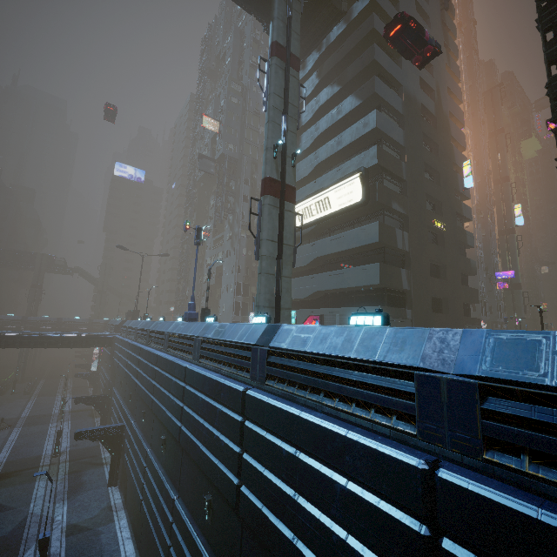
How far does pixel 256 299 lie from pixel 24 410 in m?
50.3

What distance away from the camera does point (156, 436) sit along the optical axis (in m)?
17.3

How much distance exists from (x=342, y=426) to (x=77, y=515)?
25.5 meters

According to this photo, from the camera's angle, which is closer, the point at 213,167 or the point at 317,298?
the point at 317,298

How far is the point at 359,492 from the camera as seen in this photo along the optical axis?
5.37 m

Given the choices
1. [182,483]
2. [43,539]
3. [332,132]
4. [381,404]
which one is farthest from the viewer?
[332,132]

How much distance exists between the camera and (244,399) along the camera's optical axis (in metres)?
9.26

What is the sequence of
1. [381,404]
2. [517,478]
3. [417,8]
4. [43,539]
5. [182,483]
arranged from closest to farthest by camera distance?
[517,478]
[381,404]
[182,483]
[43,539]
[417,8]

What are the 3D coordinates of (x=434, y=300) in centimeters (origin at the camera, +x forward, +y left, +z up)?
(2442, -1370, -195)

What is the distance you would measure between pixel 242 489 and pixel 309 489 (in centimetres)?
330

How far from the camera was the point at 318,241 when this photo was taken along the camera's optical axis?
24594 millimetres

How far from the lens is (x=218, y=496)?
1006 cm

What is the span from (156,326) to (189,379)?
1134 centimetres

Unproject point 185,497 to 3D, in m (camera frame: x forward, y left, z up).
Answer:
(12.42, 4.13, -9.76)

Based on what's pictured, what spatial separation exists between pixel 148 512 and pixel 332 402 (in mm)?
16318

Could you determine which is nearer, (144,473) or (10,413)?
(144,473)

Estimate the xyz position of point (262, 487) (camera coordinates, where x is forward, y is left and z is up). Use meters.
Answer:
(7.75, 0.45, -5.82)

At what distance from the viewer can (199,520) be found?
11.0 metres

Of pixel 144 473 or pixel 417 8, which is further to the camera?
pixel 417 8

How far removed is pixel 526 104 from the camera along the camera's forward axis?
7225 cm

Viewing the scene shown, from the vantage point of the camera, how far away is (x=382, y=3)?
23.8 m

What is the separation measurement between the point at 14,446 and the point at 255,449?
38.2m

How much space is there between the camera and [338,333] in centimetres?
743
